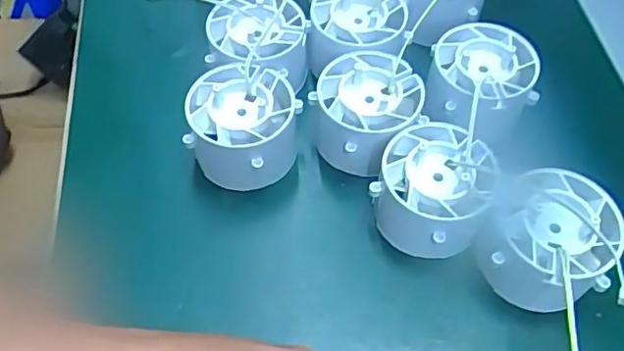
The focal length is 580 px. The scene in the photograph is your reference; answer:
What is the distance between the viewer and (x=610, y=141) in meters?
0.462

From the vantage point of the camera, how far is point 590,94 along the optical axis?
442 mm

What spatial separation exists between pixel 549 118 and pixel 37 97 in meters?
0.621

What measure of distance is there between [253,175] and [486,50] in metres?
0.130

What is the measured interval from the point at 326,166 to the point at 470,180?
0.249 feet

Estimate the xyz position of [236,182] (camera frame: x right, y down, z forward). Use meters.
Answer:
(-0.035, 0.003, 0.273)

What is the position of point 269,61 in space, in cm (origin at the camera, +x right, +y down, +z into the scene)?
(-2.0, -5.4, 27.7)

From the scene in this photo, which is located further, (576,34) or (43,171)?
(43,171)

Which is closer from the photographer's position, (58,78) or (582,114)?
(582,114)

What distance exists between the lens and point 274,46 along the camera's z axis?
0.282 m

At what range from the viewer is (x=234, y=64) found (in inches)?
10.83

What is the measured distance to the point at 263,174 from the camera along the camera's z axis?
26.5cm

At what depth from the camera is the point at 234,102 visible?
27.0 cm

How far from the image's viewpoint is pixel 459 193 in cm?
24.0

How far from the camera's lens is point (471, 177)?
0.239 m

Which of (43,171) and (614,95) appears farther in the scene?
(43,171)

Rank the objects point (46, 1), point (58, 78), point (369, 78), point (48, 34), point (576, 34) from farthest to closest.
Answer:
1. point (46, 1)
2. point (58, 78)
3. point (48, 34)
4. point (576, 34)
5. point (369, 78)

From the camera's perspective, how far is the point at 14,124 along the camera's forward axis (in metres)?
0.750

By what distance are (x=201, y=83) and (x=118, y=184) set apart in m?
0.082

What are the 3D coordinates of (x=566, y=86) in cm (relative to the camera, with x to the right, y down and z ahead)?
(19.3, -6.7, 44.2)

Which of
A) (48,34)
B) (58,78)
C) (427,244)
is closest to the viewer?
(427,244)

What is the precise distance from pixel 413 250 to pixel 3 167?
627 mm

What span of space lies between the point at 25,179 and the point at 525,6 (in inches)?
24.98
